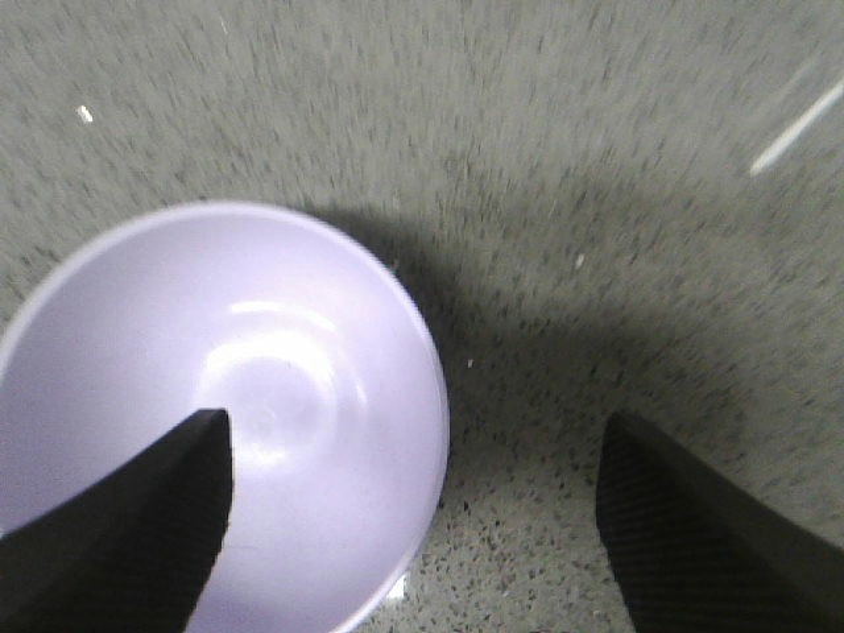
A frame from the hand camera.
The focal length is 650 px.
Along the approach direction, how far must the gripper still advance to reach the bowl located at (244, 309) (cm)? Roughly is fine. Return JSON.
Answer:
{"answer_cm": 11}
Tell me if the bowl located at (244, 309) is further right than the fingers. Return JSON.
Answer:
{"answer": false}
